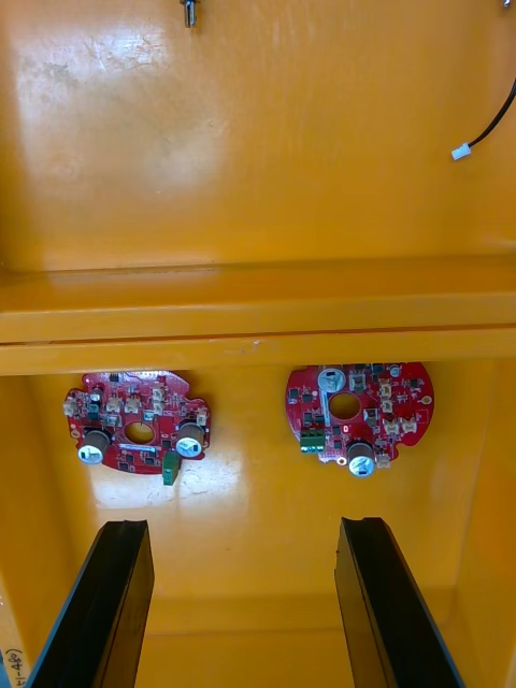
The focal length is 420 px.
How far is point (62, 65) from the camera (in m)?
0.210
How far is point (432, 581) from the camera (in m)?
0.331
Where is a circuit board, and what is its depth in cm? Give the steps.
Pixel: (139, 421)
Edges: (69, 425), (210, 420)
Apparent size = √((210 - 69)² + (425 - 420)²) = 141 px
Actual size ≈ 9.1 cm
Depth = focal length · actual size / apparent size = 420 · 9.1 / 141 = 27.1 cm
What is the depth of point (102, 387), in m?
0.259
